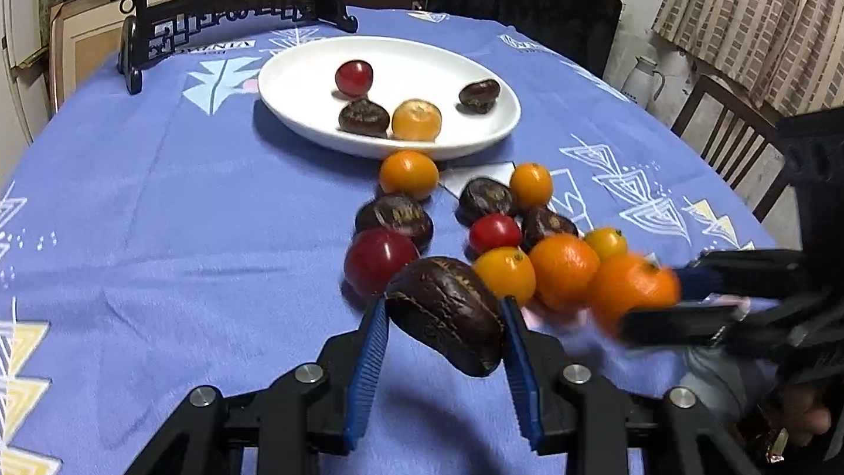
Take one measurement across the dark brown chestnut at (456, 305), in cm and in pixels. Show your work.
Actual size ≈ 2.7 cm
Endpoints: (428, 346), (477, 276)
Apparent size = sqrt((477 - 428)^2 + (346 - 276)^2) = 85 px
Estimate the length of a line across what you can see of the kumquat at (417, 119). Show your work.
Actual size ≈ 4.0 cm
Endpoints: (391, 118), (441, 121)
Apparent size = sqrt((441 - 391)^2 + (121 - 118)^2) = 50 px
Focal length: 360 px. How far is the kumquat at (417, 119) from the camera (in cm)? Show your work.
Depth = focal length * actual size / apparent size = 360 * 4.0 / 50 = 28.8 cm
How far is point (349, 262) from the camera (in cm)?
17.4
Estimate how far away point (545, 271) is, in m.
0.186
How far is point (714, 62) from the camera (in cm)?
108.5
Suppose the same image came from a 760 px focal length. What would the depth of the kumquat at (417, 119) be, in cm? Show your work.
Depth = focal length * actual size / apparent size = 760 * 4.0 / 50 = 60.8 cm
